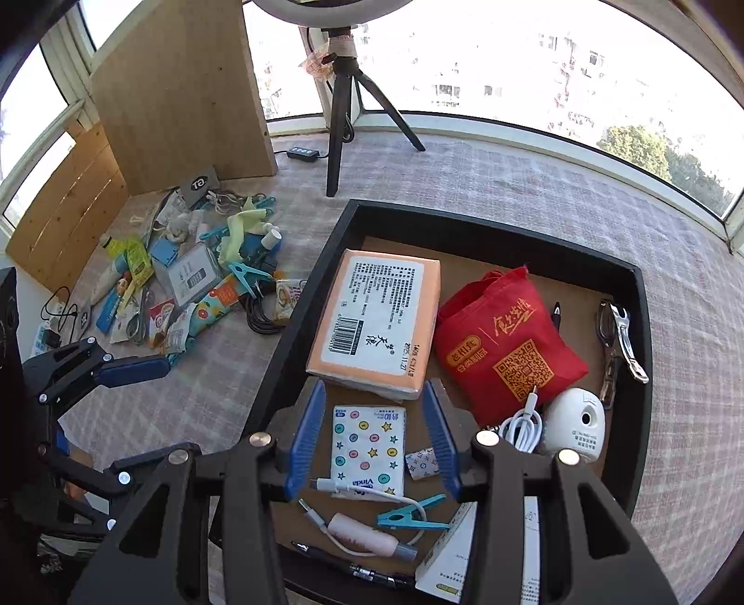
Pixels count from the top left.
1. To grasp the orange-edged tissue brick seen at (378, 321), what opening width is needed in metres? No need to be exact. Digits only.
0.09
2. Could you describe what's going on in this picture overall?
Black robot gripper jaws with blue pads reach over a dark-rimmed tray holding packs of tissues, a red pouch, cables, a pen and other small items. To the left is a messy pile of assorted odds and ends on a checked cloth. Windows curve around the back, with a tripod standing in front of them and buildings and trees outside.
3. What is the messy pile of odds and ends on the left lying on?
A pale checked cloth
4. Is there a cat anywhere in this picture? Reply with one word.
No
